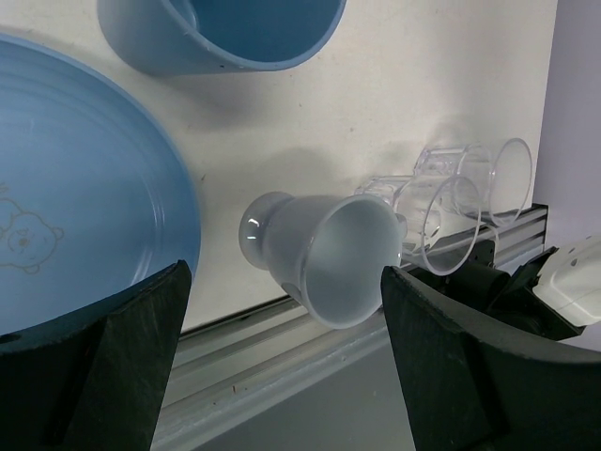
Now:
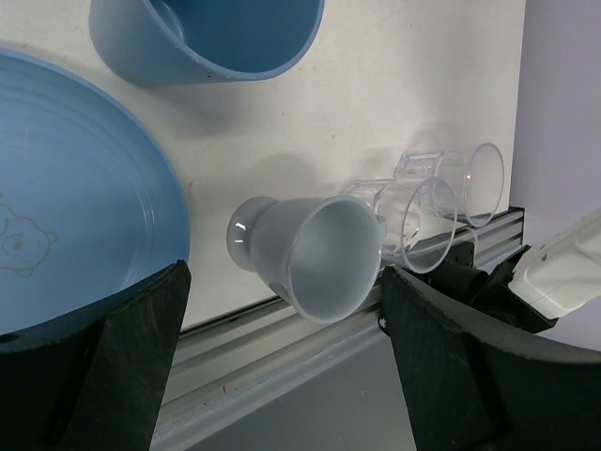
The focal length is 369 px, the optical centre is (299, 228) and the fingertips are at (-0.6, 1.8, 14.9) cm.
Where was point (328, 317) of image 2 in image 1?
[343, 321]
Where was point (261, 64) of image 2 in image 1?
[278, 53]
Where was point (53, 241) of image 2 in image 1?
[59, 237]
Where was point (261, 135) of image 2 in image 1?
[277, 128]
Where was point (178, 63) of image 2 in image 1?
[189, 51]
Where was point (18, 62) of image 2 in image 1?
[21, 49]
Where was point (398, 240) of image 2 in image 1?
[418, 239]
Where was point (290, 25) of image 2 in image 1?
[311, 11]
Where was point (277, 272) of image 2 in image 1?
[291, 273]
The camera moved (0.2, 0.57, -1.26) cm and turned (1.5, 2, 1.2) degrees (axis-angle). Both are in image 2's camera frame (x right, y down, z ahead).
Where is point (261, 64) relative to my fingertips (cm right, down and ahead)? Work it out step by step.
In image 1: (278, 53)
Lens distortion: small
With the camera's turn undone = (278, 53) rotated by (-1.5, -2, -1.2) degrees = (262, 65)
Shift in x = 262 - 261 = 1 px, too small to triangulate
Depth ≈ 16.3 cm
Right of the camera = (x - centre x) × depth / focal length = (261 - 299) × 16.3 / 369 = -1.7 cm
Down from the camera = (y - centre y) × depth / focal length = (64 - 228) × 16.3 / 369 = -7.2 cm
From the fingertips = (right, down, depth) - fingertips = (-1.7, -7.2, 16.3) - (-0.6, 1.8, 14.9) = (-1.1, -9.0, 1.4) cm
If I closed now, would that point be between the fingertips? no
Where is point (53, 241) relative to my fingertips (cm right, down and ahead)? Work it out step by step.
In image 1: (59, 237)
Lens distortion: small, but the point shifts too little to triangulate reliably
Depth ≈ 22.0 cm
Right of the camera ≈ -14.9 cm
Down from the camera ≈ 0.8 cm
From the fingertips = (right, down, depth) - fingertips = (-14.9, 0.8, 22.0) - (-0.6, 1.8, 14.9) = (-14.3, -1.0, 7.1) cm
If I closed now, would that point be between the fingertips? no
